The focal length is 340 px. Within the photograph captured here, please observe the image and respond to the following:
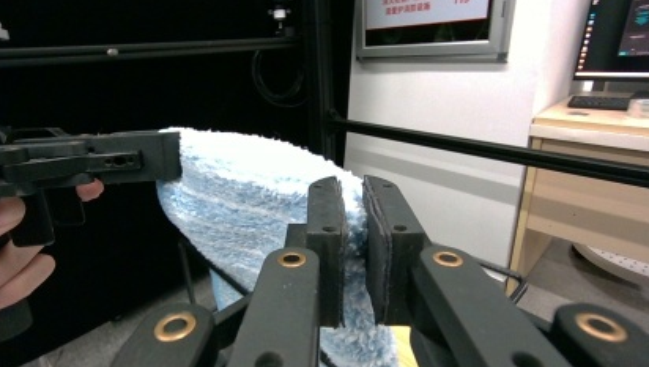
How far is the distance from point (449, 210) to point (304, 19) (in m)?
0.967

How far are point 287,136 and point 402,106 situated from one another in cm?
51.7

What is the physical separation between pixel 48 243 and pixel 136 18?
1.031 m

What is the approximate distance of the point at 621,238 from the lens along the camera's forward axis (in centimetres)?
109.7

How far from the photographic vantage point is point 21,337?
1.099 metres

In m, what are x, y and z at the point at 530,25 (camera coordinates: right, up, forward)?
(0.644, 0.493, 1.069)

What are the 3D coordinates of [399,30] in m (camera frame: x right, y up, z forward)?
(0.296, 0.605, 1.351)

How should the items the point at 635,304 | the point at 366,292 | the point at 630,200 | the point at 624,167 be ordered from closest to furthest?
the point at 366,292
the point at 624,167
the point at 630,200
the point at 635,304

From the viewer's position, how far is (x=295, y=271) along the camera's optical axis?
0.218 feet

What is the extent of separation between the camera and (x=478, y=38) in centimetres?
116.2

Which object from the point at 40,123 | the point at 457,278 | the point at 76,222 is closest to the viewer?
the point at 457,278

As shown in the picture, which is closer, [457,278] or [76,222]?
[457,278]

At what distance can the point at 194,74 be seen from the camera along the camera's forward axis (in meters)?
1.169

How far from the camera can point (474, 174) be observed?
1339mm

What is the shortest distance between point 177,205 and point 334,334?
0.388 feet

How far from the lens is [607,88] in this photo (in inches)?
53.21

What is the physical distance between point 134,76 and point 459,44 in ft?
3.554

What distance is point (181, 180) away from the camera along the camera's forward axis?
17.8cm

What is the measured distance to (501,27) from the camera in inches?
43.46

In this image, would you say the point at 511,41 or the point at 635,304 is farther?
the point at 635,304

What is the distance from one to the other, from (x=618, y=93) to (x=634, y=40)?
0.666 ft

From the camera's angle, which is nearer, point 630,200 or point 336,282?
point 336,282

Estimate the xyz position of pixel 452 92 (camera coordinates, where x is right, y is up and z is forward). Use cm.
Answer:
(48.4, 34.4, 129.0)
